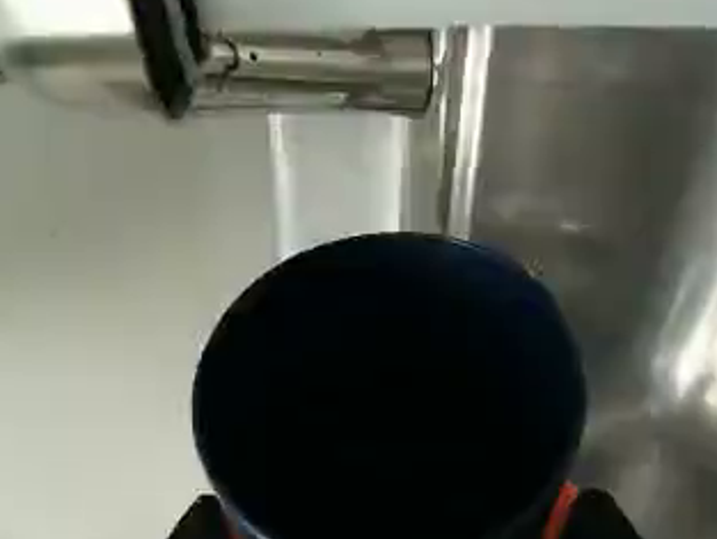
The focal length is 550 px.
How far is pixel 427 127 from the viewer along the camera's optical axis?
37.7 centimetres

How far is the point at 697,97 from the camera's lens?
352mm

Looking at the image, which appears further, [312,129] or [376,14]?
[312,129]

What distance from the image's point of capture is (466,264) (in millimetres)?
127

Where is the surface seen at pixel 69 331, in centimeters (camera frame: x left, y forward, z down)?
(24.0, 47.3, 5.4)

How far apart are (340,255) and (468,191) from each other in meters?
0.243

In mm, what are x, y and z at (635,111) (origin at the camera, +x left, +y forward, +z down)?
(-171, 350, -96)

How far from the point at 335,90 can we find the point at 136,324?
0.282 m

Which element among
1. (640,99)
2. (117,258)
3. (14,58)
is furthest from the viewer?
(117,258)

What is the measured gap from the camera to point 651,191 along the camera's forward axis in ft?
1.223

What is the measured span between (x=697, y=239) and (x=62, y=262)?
477 millimetres

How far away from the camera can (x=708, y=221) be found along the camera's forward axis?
0.382m

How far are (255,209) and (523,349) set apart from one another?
383 mm

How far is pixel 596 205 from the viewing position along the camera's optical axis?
37.1 cm

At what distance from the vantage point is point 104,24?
11.6cm

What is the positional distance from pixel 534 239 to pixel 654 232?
0.296 feet

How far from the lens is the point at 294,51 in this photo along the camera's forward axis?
0.965 ft

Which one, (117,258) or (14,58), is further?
(117,258)

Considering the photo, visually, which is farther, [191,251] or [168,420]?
[168,420]

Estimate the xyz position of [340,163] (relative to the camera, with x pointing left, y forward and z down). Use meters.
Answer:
(0.013, 0.458, -0.080)

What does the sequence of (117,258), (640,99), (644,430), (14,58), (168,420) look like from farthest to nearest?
(168,420), (117,258), (644,430), (640,99), (14,58)

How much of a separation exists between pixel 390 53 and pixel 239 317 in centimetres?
25.2

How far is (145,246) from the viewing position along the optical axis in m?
0.465
